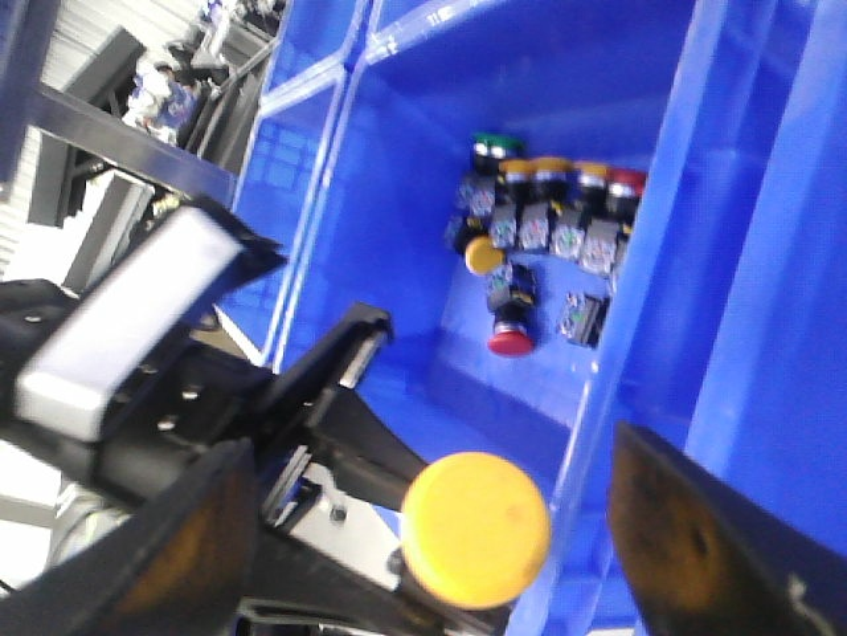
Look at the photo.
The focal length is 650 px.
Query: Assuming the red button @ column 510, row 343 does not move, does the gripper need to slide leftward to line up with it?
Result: Nope.
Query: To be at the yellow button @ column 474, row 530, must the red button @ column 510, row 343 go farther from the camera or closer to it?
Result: Closer.
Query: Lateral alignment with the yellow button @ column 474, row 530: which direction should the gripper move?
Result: Right.
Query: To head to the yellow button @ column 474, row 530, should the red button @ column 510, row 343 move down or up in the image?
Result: Down.
